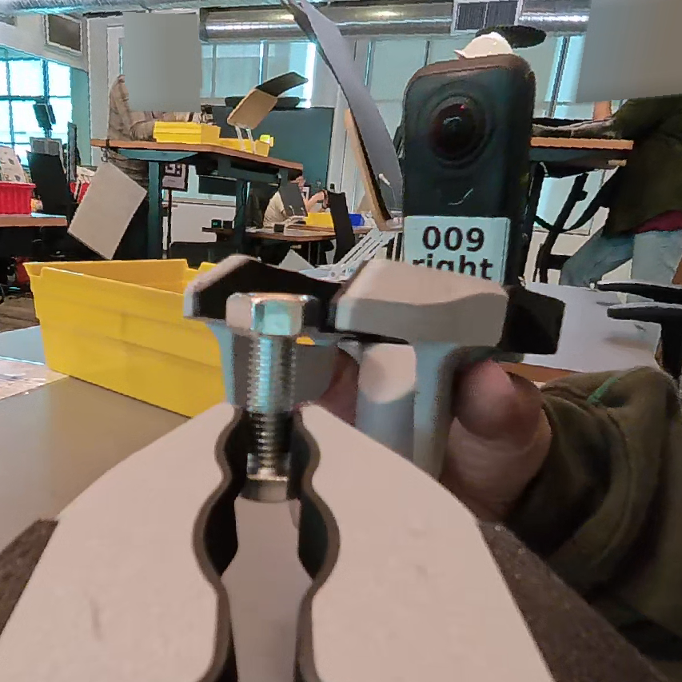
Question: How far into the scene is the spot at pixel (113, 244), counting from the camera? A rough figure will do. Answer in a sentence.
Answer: The estimated depth of the spot at pixel (113, 244) from the camera is 359 cm.

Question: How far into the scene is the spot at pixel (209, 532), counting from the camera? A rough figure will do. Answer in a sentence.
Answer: The estimated depth of the spot at pixel (209, 532) from the camera is 9 cm.

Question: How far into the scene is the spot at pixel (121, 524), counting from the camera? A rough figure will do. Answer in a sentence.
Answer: The estimated depth of the spot at pixel (121, 524) from the camera is 9 cm.

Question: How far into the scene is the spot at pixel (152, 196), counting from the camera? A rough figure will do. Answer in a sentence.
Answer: The estimated depth of the spot at pixel (152, 196) from the camera is 357 cm.

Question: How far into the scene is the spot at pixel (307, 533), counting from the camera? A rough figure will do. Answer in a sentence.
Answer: The estimated depth of the spot at pixel (307, 533) from the camera is 10 cm.

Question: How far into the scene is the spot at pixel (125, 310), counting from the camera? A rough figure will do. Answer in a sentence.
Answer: The estimated depth of the spot at pixel (125, 310) from the camera is 54 cm.

